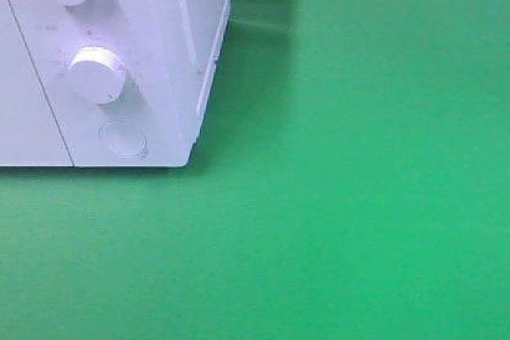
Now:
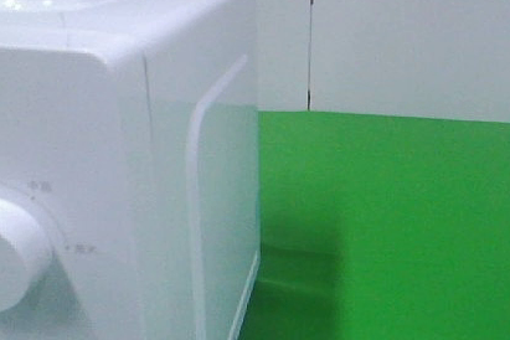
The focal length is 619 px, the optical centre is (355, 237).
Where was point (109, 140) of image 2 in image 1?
out of view
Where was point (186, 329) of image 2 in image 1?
[179, 30]
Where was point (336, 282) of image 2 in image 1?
[291, 20]
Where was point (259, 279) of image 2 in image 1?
[232, 19]
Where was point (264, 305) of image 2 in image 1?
[236, 38]
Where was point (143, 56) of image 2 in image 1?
out of view
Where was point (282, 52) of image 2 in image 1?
out of view
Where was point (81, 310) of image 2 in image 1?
[119, 7]
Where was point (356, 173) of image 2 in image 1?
out of view
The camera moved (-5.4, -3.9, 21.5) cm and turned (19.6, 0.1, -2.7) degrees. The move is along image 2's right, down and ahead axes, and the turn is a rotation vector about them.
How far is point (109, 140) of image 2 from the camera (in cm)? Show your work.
Same point in image 1: out of view, so can't triangulate
Depth by eye: about 20.2 cm
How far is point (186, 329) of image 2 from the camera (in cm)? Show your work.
Same point in image 1: (179, 30)
Lens distortion: small
With the camera's turn undone = (179, 30) rotated by (-19.6, -0.1, 2.7) degrees = (192, 241)
Parallax in y = 241 - 329 = -88 px
Pixels from centre = 241 - 237 = 4 px
Depth = (focal length * move down - pixels from centre * move ahead) / parallax = (619 * (-3.9) - 4 * 21.5) / (-88) = (-2414.1 - 86) / (-88) = -2500.1 / (-88) = 28.4 cm
